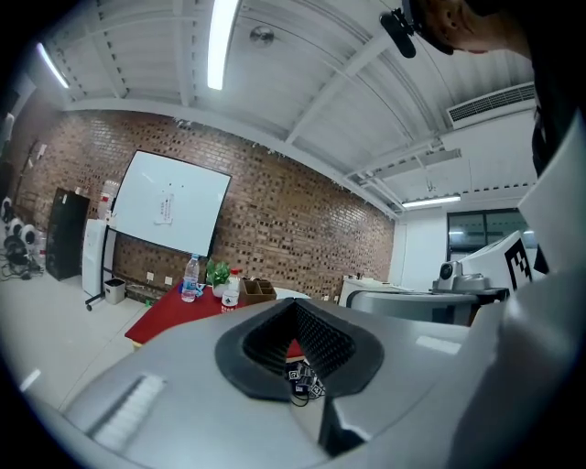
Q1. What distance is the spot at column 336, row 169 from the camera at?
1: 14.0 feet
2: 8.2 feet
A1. 2

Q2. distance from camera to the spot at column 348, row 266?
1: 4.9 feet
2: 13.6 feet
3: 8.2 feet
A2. 3

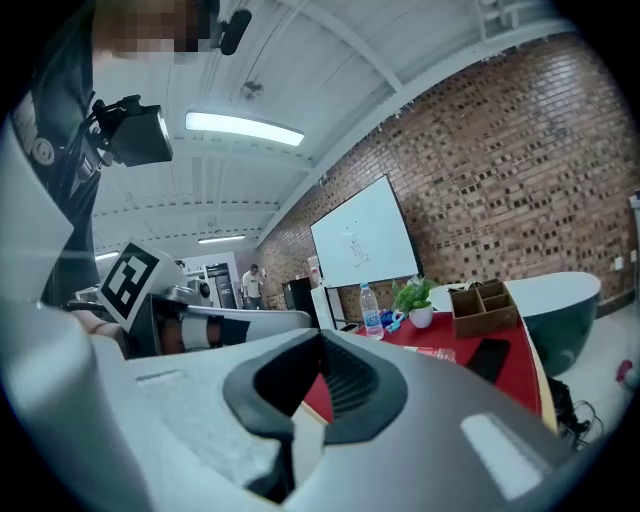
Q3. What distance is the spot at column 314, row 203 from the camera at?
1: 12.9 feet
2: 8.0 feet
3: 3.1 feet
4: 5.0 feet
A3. 2

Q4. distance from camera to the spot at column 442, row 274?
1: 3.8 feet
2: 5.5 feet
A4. 1

